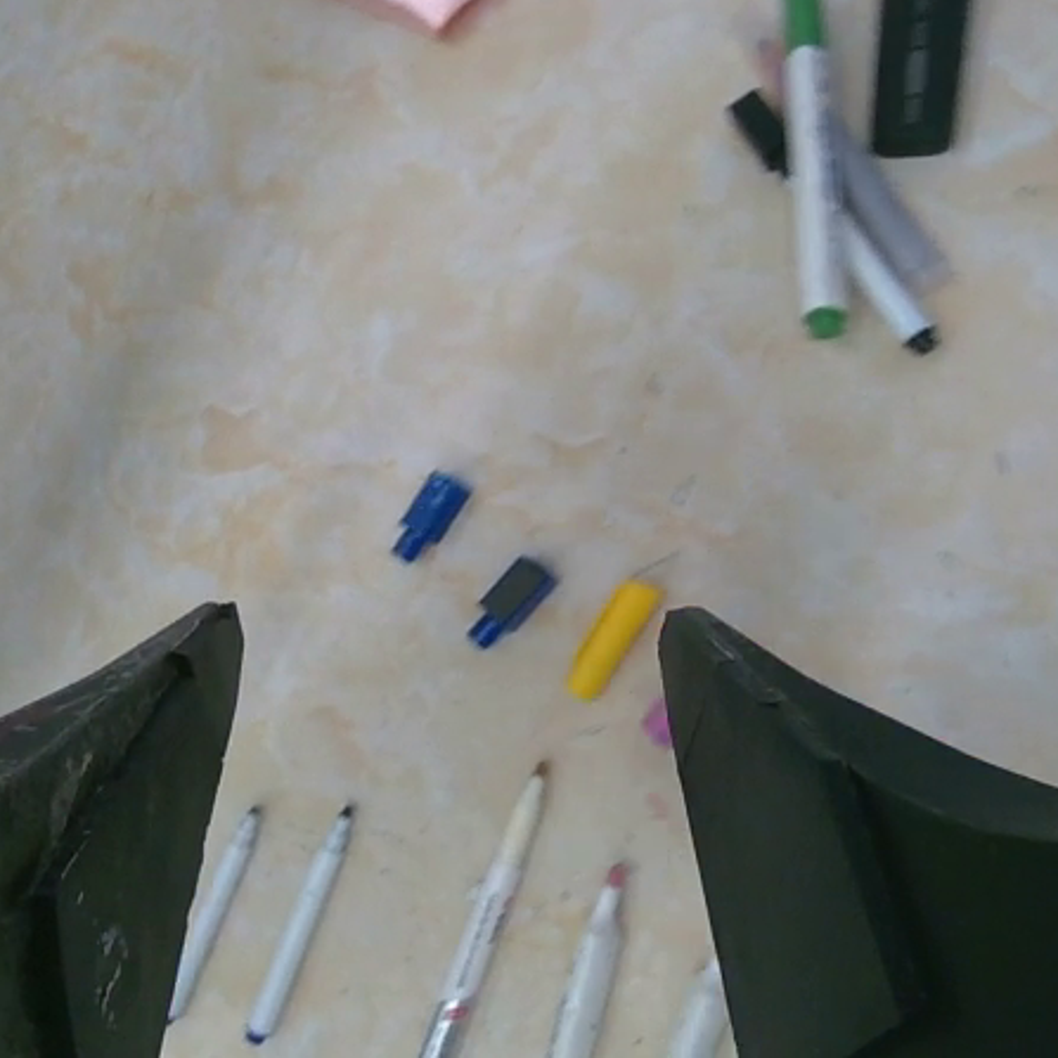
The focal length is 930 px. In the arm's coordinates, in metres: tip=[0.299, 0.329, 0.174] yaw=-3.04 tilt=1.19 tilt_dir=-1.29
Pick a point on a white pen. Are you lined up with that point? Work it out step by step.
White pen: pixel (323, 869)
Going straight down, the gripper lands at: (667, 692)
Offset right in the image ≈ -0.123 m
Offset up in the image ≈ -0.057 m
Image right, in the arm's axes = (cos(yaw), sin(yaw)) = (cos(-3.04), sin(-3.04)) = (-0.995, -0.101)
Image up, in the arm's axes = (-sin(yaw), cos(yaw)) = (0.101, -0.995)
Move = offset right × image right + offset up × image up = -0.123 × (-0.995, -0.101) + (-0.057) × (0.101, -0.995) = (0.117, 0.069) m
Goal = tip + move = (0.299, 0.329) + (0.117, 0.069) = (0.416, 0.398) m
Length of the move = √(0.117² + 0.069²) = 0.136 m
Lined up (within 0.02 m)? 0.136 ≥ 0.02, so no
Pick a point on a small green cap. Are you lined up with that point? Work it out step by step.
Small green cap: pixel (827, 323)
Going straight down, the gripper lands at: (667, 692)
Offset right in the image ≈ 0.059 m
Offset up in the image ≈ 0.103 m
Image right, in the arm's axes = (cos(yaw), sin(yaw)) = (cos(-3.04), sin(-3.04)) = (-0.995, -0.101)
Image up, in the arm's axes = (-sin(yaw), cos(yaw)) = (0.101, -0.995)
Move = offset right × image right + offset up × image up = 0.059 × (-0.995, -0.101) + 0.103 × (0.101, -0.995) = (-0.048, -0.108) m
Goal = tip + move = (0.299, 0.329) + (-0.048, -0.108) = (0.251, 0.221) m
Length of the move = √((-0.048)² + (-0.108)²) = 0.118 m
Lined up (within 0.02 m)? 0.118 ≥ 0.02, so no
